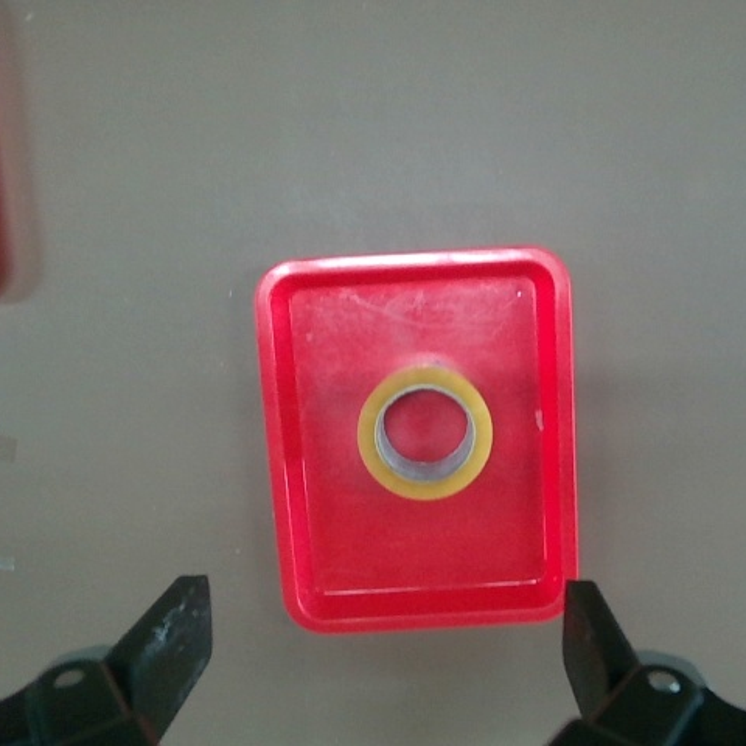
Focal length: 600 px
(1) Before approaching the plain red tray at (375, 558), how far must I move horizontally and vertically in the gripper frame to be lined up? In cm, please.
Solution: To center the plain red tray at (375, 558) on the tool axis, the gripper moves 3.9 centimetres to the left and 15.7 centimetres down.
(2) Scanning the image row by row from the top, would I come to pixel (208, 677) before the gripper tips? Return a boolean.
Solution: False.
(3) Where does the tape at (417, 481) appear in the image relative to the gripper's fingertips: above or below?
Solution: In the image, the tape at (417, 481) is above the gripper's fingertips.
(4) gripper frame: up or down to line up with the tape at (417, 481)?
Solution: In the gripper's own frame, pointing straight at the tape at (417, 481) requires the gripper to move down.
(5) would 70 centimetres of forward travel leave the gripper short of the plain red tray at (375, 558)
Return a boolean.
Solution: False
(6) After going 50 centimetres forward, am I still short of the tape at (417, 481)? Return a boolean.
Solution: False
